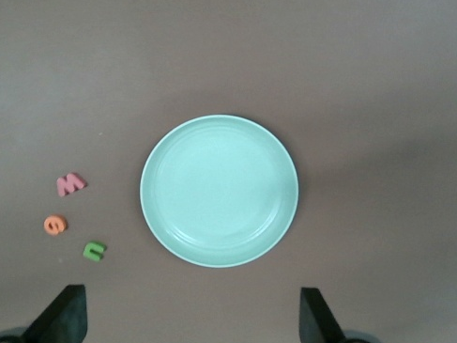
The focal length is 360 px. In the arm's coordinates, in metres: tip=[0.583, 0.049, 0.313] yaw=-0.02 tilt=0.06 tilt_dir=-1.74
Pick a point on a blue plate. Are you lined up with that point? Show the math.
Blue plate: pixel (220, 185)
Going straight down, the gripper lands at: (211, 167)
Error right in the image: about 0.012 m
Error up in the image: about -0.025 m
Image right, in the arm's axes = (cos(yaw), sin(yaw)) = (cos(-0.02), sin(-0.02)) = (1.000, -0.020)
Image up, in the arm's axes = (-sin(yaw), cos(yaw)) = (0.020, 1.000)
Move = error right * image right + error up * image up = 0.012 * (1.000, -0.020) + (-0.025) * (0.020, 1.000) = (0.011, -0.025) m
Goal = tip + move = (0.583, 0.049) + (0.011, -0.025) = (0.594, 0.024) m
Length of the move = sqrt(0.011^2 + (-0.025)^2) = 0.027 m
Lined up (within 0.02 m)? 0.027 >= 0.02, so no
